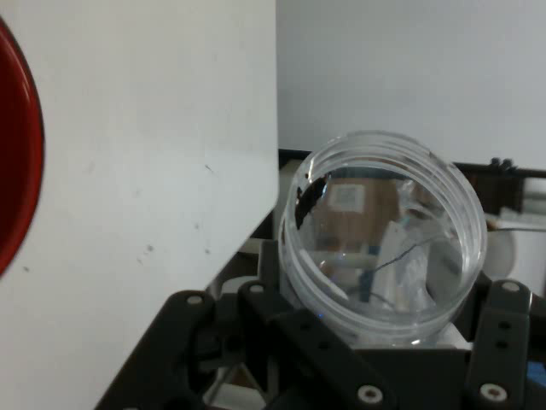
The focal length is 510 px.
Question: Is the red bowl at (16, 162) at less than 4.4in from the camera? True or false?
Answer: False

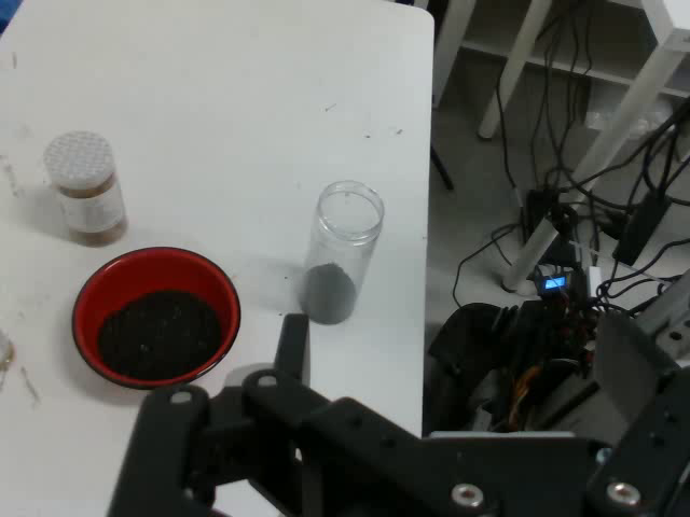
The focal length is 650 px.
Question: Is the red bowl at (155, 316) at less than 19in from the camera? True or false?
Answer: False

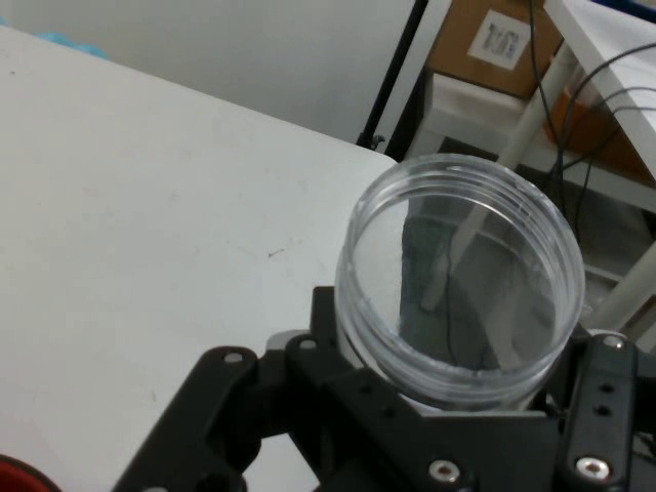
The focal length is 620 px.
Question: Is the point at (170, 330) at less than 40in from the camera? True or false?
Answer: True

